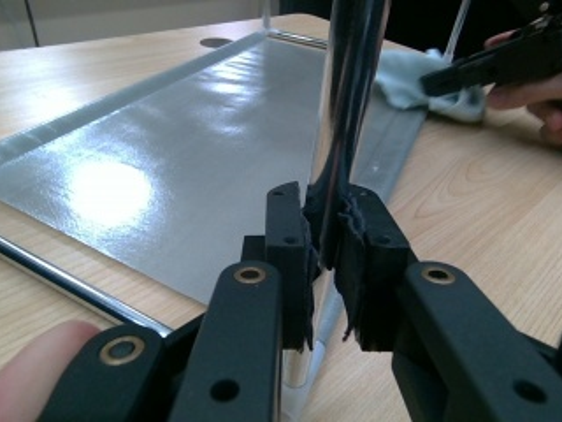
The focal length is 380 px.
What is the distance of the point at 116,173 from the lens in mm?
272

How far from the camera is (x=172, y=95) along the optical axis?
38.0cm

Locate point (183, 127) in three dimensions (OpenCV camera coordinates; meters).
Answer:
(-0.085, -0.072, 0.331)

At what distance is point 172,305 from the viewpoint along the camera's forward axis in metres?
0.191

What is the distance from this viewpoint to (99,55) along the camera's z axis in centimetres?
45.5

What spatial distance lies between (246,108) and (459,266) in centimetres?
24.1

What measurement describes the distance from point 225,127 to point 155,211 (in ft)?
0.404

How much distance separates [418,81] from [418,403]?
379 mm

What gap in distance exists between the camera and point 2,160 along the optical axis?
27.4 cm

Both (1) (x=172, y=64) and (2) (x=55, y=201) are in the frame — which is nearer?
(2) (x=55, y=201)

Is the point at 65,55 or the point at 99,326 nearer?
the point at 99,326

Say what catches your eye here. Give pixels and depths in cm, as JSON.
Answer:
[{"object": "chrome corner post", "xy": [346, 97], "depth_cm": 7.9}]

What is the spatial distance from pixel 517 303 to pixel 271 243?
0.189 metres

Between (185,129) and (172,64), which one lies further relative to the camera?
(172,64)

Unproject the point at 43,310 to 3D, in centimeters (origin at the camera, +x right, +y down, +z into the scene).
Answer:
(-11.5, 4.8, 18.3)

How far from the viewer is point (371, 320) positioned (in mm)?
83

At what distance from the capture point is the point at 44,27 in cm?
133.1

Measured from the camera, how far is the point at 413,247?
9.29 inches
